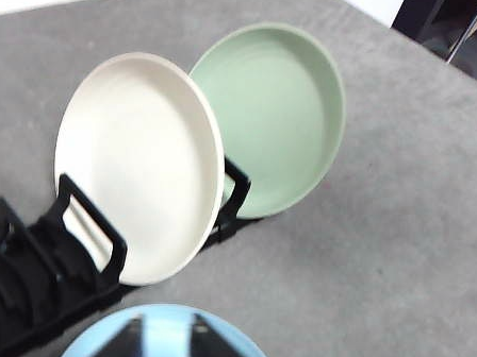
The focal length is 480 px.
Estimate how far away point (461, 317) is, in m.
0.515
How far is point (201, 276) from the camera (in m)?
0.503
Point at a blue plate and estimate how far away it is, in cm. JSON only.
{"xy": [167, 322], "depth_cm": 45.5}
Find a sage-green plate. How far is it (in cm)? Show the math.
Position in the image: (269, 82)
Edges: (248, 27), (306, 195)
Span in pixels = √((306 − 248)² + (195 − 27)²) = 178 px
True span ≈ 18.9 cm
Distance = focal length × true span / span in pixels = 480 × 18.9 / 178 = 51.0 cm
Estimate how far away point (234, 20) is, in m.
0.883
